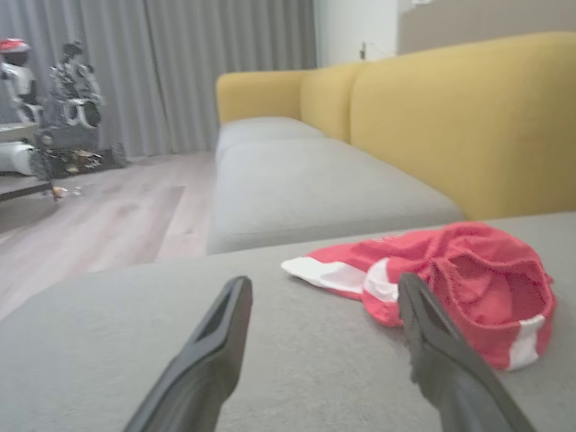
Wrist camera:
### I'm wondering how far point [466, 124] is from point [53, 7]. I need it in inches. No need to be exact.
Roughly 145 in.

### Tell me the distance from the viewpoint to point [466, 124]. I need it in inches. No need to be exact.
Estimated at 34 in.

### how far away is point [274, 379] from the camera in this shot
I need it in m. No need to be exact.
Close to 0.30 m.

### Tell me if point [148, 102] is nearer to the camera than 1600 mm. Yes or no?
No.

